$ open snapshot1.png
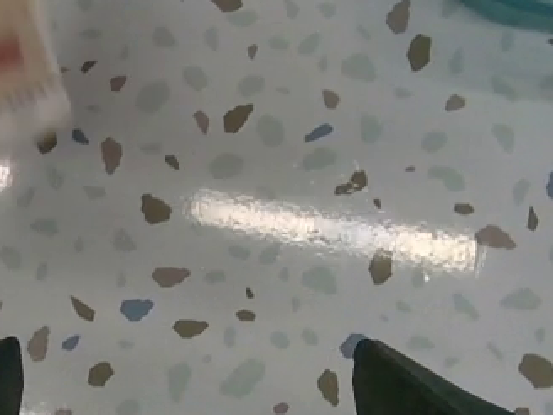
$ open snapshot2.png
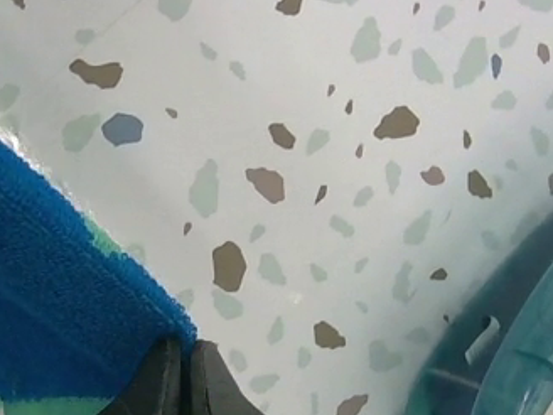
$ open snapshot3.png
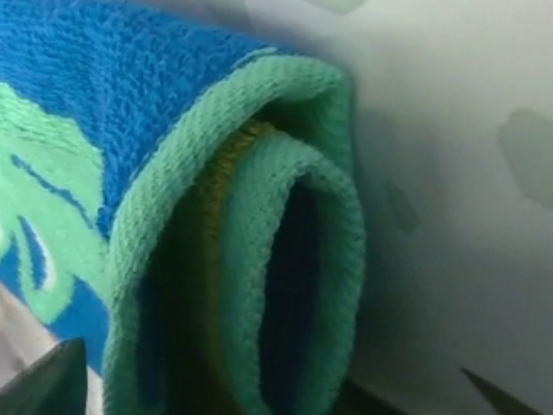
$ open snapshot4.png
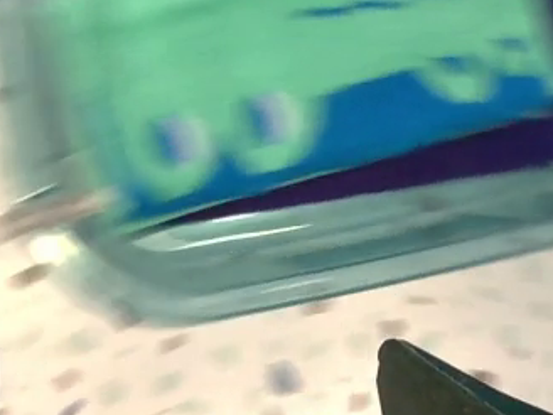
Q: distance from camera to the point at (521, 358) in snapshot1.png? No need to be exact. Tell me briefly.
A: Maybe 14 inches.
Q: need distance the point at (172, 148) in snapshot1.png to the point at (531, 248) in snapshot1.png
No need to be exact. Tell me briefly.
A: Close to 8 inches.
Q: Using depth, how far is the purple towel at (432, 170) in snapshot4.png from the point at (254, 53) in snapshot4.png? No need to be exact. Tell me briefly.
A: 5 inches
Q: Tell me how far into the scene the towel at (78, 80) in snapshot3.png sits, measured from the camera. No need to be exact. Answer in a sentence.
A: It's 5 inches away.
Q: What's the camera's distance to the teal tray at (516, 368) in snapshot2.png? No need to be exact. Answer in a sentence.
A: The camera is 10 inches from the teal tray at (516, 368) in snapshot2.png.
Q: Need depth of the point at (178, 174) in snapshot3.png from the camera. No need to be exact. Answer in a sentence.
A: Its depth is about 3 inches.
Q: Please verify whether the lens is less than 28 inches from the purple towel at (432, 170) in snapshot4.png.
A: Yes
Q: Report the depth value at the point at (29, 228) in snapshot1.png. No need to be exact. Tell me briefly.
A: Close to 14 inches.
